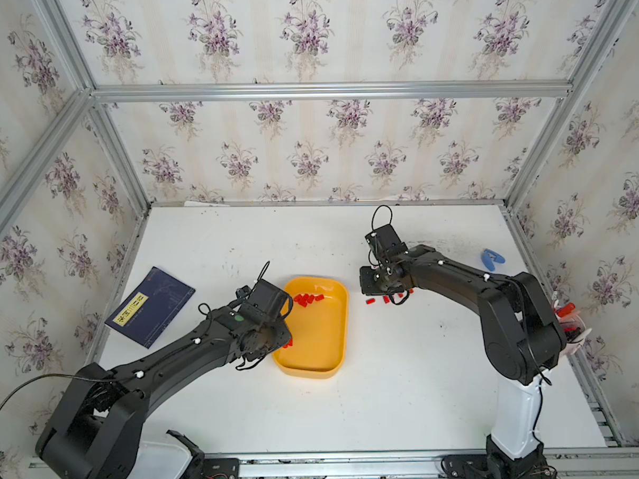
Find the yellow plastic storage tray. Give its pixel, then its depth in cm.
(319, 349), 91.2 cm
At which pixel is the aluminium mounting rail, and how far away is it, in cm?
(596, 477), 76.3 cm
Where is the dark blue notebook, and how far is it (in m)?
(153, 306), 0.982 m
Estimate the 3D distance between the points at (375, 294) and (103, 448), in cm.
60.8
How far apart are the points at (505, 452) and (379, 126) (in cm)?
81.2
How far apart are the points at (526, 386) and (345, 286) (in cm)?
49.5
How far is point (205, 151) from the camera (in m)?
1.127
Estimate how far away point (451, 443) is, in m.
0.799
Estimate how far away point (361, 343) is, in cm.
94.1
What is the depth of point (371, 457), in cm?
77.8
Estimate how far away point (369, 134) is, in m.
1.097
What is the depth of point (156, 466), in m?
0.558
